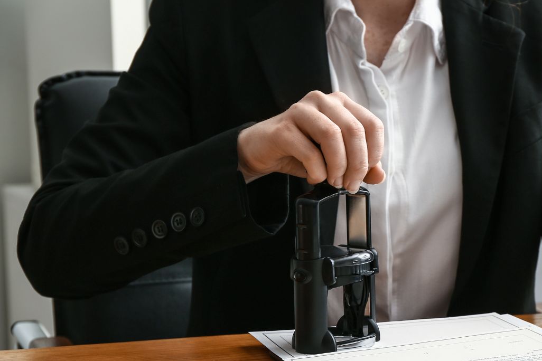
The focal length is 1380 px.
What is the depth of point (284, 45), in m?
1.192
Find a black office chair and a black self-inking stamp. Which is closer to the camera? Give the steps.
Black office chair: pixel (142, 294), depth ≈ 137.8 cm
Black self-inking stamp: pixel (333, 275), depth ≈ 91.4 cm
Compare the depths: 91.4 < 137.8
Closer: black self-inking stamp
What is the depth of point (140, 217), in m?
1.048
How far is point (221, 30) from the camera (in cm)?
120.7
